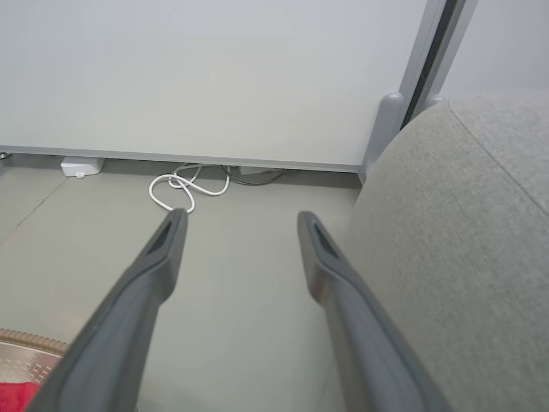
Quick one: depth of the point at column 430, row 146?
About 24.4 cm.
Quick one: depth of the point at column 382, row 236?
About 27.1 cm.
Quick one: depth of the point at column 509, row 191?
About 16.9 cm.
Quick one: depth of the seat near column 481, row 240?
About 16.6 cm.
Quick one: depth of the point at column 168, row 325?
About 42.2 cm.
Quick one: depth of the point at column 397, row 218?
About 24.9 cm.
